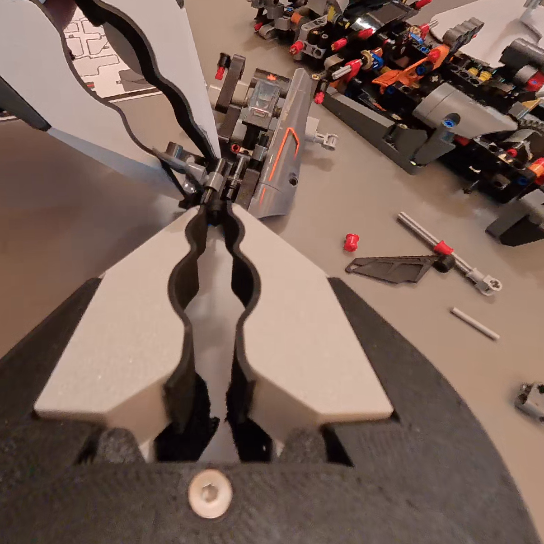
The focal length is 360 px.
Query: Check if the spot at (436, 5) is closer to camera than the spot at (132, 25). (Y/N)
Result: N
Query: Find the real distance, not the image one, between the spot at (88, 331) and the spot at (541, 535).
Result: approx. 7.7 inches
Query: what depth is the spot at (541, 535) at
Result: approx. 6.8 inches
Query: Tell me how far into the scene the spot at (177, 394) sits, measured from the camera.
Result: approx. 2.8 inches
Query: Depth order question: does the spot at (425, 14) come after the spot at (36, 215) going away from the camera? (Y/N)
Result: Y
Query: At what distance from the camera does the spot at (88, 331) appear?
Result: approx. 2.9 inches
